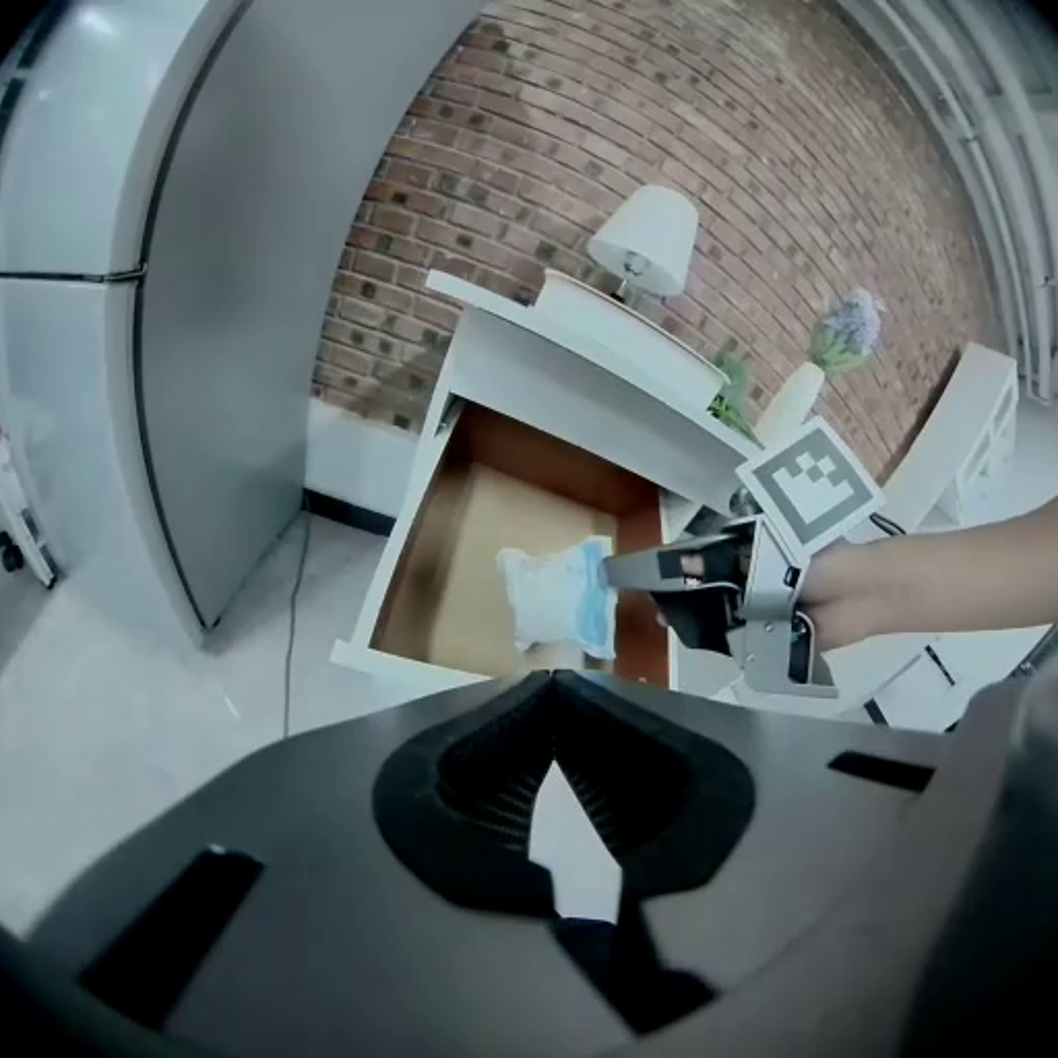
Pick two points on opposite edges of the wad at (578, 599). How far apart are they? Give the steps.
True size ≈ 9.3 cm
Endpoints: (510, 605), (617, 596)
Apparent size = √((617 − 510)² + (605 − 596)²) = 107 px
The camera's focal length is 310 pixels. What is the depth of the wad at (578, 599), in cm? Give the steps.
Depth = focal length × true size / apparent size = 310 × 9.3 / 107 = 26.9 cm
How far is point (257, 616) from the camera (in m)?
0.56
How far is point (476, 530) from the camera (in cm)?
37.9
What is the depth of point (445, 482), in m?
0.39
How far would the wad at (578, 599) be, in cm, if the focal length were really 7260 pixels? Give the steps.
Depth = focal length × true size / apparent size = 7260 × 9.3 / 107 = 631.0 cm
